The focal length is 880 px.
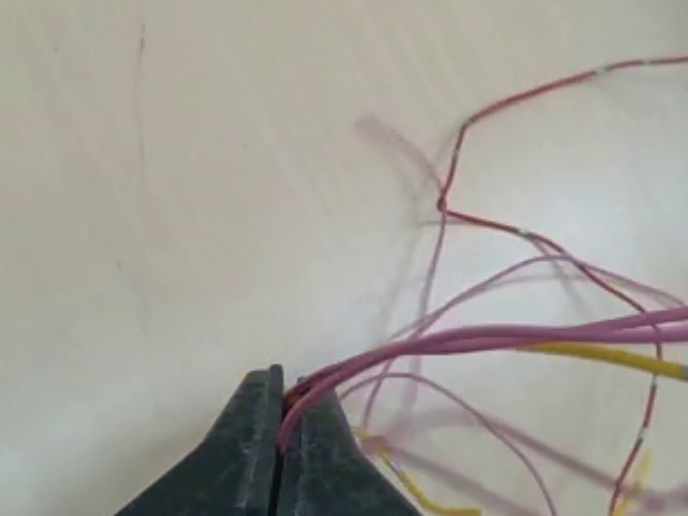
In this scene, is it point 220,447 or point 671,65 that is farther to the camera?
point 671,65

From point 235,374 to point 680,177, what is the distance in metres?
0.155

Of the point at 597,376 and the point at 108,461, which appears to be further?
the point at 597,376

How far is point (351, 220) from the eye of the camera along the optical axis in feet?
0.827

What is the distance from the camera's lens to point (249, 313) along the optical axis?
238 mm

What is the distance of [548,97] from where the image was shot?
0.913 feet

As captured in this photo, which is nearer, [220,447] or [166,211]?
[220,447]

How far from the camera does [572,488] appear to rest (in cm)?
24.7

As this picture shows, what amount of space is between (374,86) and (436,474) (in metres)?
0.115

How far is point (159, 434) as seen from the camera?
224mm

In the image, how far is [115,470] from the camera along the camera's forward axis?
0.220 metres

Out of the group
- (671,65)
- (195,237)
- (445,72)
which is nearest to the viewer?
(195,237)

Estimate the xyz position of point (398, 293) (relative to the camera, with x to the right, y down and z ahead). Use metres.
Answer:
(0.015, 0.010, 0.250)

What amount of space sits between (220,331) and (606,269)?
0.119 m

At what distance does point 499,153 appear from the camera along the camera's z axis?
0.269 m

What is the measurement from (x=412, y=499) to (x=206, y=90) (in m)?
0.128

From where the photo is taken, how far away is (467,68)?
10.79 inches

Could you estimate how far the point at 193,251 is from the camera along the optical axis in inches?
9.41

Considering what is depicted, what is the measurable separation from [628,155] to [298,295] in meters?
0.117

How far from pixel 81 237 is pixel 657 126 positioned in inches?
7.20

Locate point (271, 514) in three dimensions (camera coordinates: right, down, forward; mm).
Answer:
(-7, 26, 87)

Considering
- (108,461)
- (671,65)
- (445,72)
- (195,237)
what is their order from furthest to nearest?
(671,65) > (445,72) > (195,237) > (108,461)

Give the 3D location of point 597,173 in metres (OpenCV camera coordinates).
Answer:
(0.079, -0.026, 0.275)
